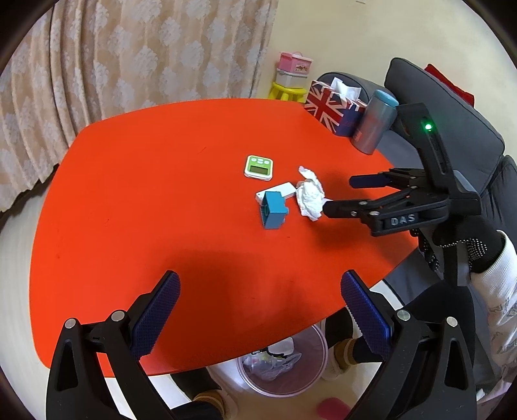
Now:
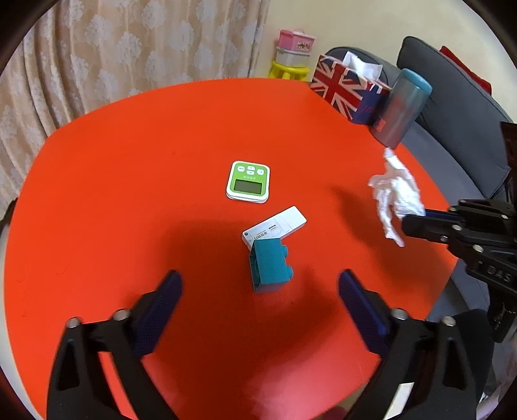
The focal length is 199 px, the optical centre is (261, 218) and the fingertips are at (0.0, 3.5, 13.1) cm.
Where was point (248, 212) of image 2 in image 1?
[259, 184]
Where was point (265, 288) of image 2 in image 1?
[272, 221]
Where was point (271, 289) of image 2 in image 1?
[276, 222]
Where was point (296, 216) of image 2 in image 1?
[291, 187]
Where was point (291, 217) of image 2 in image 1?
[288, 188]
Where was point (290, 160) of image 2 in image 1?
[287, 157]
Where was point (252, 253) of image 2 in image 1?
[263, 202]
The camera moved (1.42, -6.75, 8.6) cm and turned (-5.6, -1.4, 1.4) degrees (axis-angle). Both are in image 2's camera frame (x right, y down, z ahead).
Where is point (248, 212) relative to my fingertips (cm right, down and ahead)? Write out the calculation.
In image 1: (259, 184)
Lens distortion: small
Without the rotation = (259, 184) rotated by (5.6, 1.4, -1.4) degrees = (263, 164)
Parallax in y = 164 - 212 = -48 px
Pixels from centre = 164 - 218 = -54 px
Depth = (focal length · move down - pixels from centre · move ahead) / parallax = (199 · (-6.75) - (-54) · 8.6) / (-48) = (-1343.25 - (-464.4)) / (-48) = -878.85 / (-48) = 18.3 cm
Right of the camera = (x - centre x) · depth / focal length = (248 - 261) · 18.3 / 199 = -1.2 cm
Down from the camera = (y - centre y) · depth / focal length = (212 - 218) · 18.3 / 199 = -0.6 cm
From the fingertips = (right, down, depth) - fingertips = (-1.2, -0.6, 18.3) - (0.0, 3.5, 13.1) = (-1.2, -4.1, 5.2) cm
Would the fingertips close on that exact spot? no
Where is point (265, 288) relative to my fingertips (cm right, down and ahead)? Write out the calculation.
In image 1: (272, 221)
Lens distortion: small
Without the rotation = (272, 221) rotated by (5.6, 1.4, -1.4) degrees = (277, 201)
Parallax in y = 201 - 288 = -87 px
Pixels from centre = 201 - 218 = -17 px
Depth = (focal length · move down - pixels from centre · move ahead) / parallax = (199 · (-6.75) - (-17) · 8.6) / (-87) = (-1343.25 - (-146.2)) / (-87) = -1197.05 / (-87) = 13.8 cm
Right of the camera ≈ 0.3 cm
Down from the camera ≈ 5.0 cm
From the fingertips = (right, down, depth) - fingertips = (0.3, 5.0, 13.8) - (0.0, 3.5, 13.1) = (0.3, 1.5, 0.7) cm
Would the fingertips close on that exact spot? maybe
